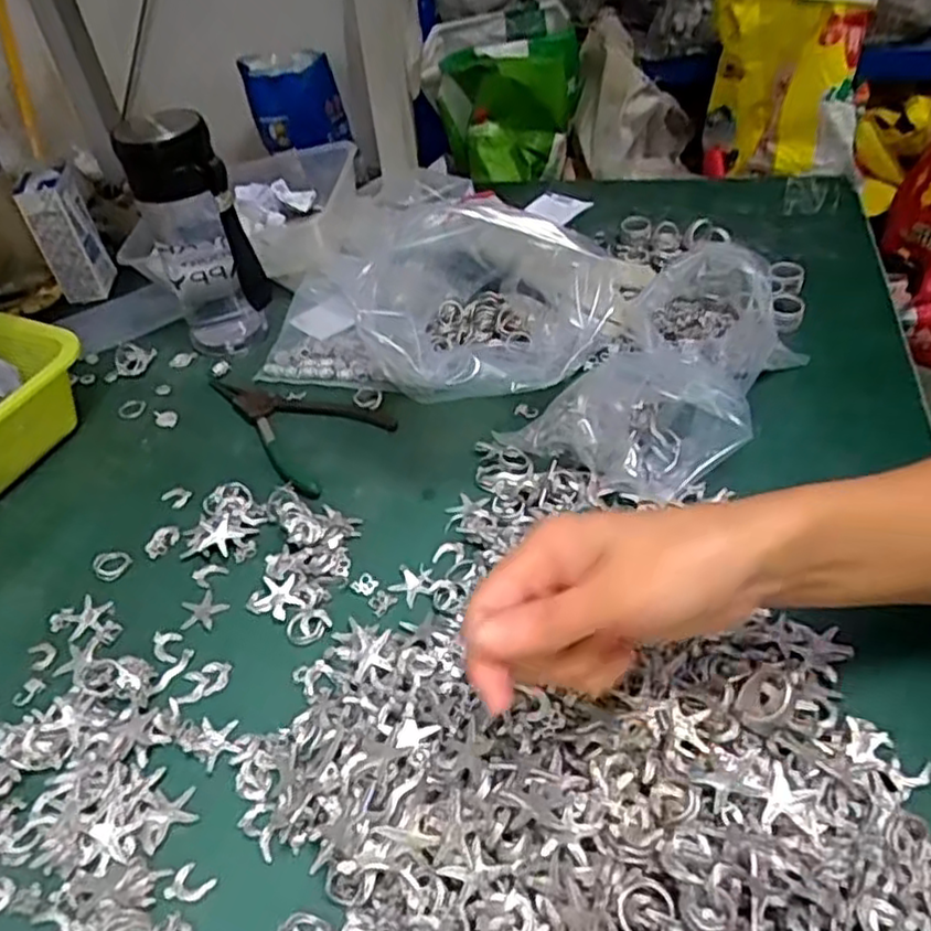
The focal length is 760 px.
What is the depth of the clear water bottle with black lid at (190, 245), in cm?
61.2
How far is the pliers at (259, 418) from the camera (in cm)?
57.8
